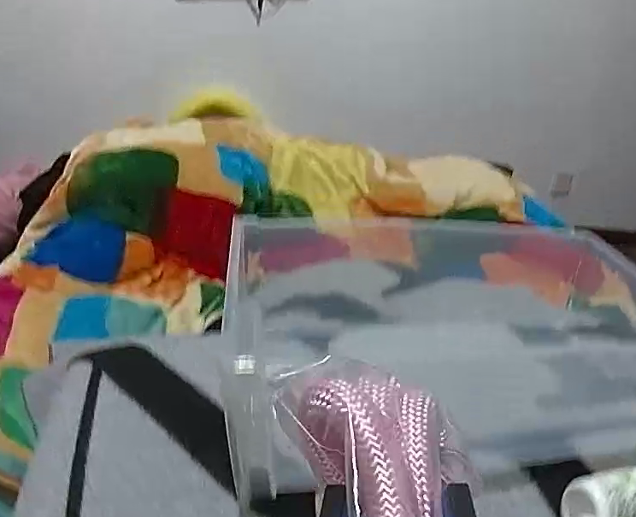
[INFO] the point at column 231, row 105 z-depth: 1657 millimeters
[INFO] depth of the point at column 352, row 505: 102 millimeters
[INFO] farther from viewpoint the point at column 268, row 466 vs the point at column 91, row 29: the point at column 91, row 29
[INFO] spatial distance the point at column 132, row 487 to the point at column 268, row 466: 70 millimeters
[INFO] the point at column 132, row 487 depth value: 220 millimeters
